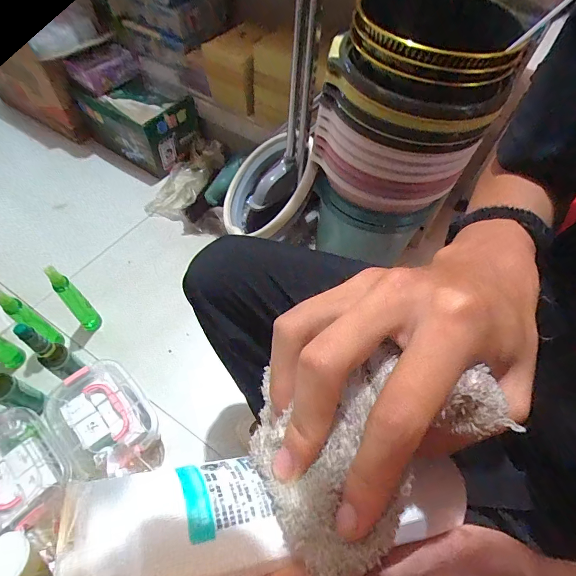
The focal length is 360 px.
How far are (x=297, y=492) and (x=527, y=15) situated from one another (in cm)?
103.5

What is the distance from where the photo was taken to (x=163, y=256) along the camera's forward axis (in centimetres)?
98.4

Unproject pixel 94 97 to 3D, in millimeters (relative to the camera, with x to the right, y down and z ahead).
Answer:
(-558, -551, 1033)

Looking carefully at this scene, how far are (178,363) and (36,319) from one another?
0.995 feet

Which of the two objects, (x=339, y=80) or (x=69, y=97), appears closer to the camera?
(x=339, y=80)

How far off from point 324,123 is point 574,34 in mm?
393

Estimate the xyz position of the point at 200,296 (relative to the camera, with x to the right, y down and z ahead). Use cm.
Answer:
(-10.7, 1.1, 43.4)

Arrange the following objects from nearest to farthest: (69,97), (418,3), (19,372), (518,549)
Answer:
1. (518,549)
2. (418,3)
3. (19,372)
4. (69,97)

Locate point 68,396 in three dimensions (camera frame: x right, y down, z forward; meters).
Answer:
(-0.402, 0.200, 0.655)

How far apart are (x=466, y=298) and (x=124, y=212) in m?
1.081

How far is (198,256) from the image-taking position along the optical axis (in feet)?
1.464

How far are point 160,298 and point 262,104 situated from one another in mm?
610

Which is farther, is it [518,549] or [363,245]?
[363,245]

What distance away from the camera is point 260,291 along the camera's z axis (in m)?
0.410

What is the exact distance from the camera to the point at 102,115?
104.9 centimetres

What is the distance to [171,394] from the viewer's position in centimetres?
84.3

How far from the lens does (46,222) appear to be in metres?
1.009

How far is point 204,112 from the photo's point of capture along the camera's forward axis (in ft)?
3.646

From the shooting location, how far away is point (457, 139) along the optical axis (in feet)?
1.726

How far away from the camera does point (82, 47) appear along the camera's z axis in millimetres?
1039

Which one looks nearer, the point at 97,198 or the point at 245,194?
the point at 245,194

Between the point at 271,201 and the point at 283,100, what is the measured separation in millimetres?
436

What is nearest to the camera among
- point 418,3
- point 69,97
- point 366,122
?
point 366,122
